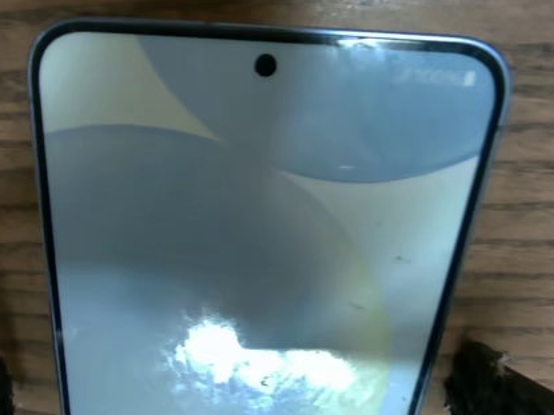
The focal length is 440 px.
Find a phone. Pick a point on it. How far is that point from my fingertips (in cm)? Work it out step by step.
Where the fingertips would meet: pixel (215, 381), depth ≈ 9.5 cm
Phone: pixel (264, 154), depth ≈ 7.6 cm
Ahead = object depth - fingertip depth = 7.6 - 9.5 = -1.9 cm
Right of the fingertips ≈ 0.9 cm
Down from the fingertips ≈ -4.7 cm
Total distance = √(ahead² + right² + down²) = √((-1.9)² + 0.9² + (-4.7)²) = 5.1 cm
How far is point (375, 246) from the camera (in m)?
0.08
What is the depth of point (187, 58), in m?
0.07
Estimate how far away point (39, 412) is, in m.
0.08
